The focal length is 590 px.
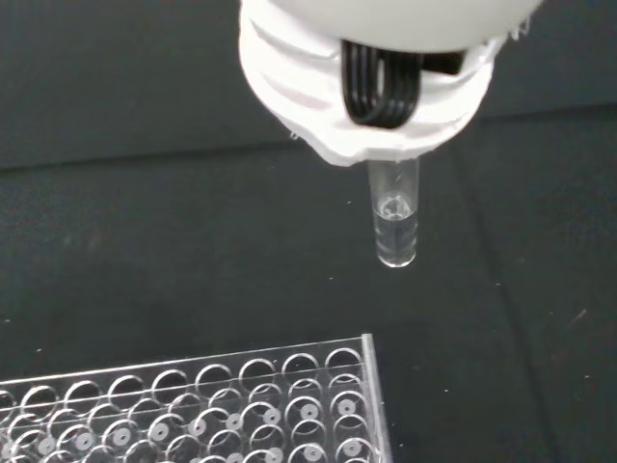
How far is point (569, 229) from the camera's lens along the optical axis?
447mm

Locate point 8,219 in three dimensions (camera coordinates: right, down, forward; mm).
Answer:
(-241, -10, 473)

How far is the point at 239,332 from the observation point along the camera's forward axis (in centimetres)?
40.6

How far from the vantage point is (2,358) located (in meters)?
0.40

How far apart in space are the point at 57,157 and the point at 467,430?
1.293ft

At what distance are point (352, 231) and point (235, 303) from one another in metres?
0.10

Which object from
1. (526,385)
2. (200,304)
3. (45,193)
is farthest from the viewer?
(45,193)

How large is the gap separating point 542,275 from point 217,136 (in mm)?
290

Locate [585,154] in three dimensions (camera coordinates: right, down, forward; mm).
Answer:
(226, -64, 491)

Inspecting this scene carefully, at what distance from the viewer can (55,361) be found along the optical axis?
398 mm

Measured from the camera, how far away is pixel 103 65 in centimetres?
58.4

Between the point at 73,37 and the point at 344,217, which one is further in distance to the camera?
the point at 73,37

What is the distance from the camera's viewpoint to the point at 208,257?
17.51 inches

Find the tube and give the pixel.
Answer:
(394,217)

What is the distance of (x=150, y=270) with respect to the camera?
1.442 ft

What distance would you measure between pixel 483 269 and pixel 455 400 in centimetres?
10.3

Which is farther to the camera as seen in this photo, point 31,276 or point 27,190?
point 27,190

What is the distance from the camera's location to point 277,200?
47.5 centimetres
